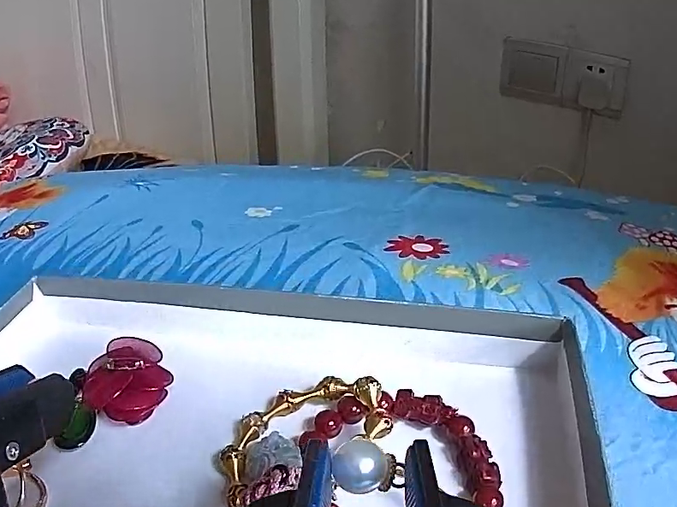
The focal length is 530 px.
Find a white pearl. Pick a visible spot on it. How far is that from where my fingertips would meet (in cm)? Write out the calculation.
Where the fingertips would meet: at (370, 475), depth ≈ 12.9 cm
White pearl: at (360, 468), depth ≈ 12.2 cm
Forward = object depth - fingertip depth = 12.2 - 12.9 = -0.7 cm
Right of the fingertips ≈ -0.2 cm
Down from the fingertips ≈ -0.4 cm
Total distance = √(forward² + right² + down²) = √((-0.7)² + (-0.2)² + (-0.4)²) = 0.8 cm
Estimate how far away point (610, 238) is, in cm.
35.9
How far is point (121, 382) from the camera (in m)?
0.207
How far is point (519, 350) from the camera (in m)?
0.236
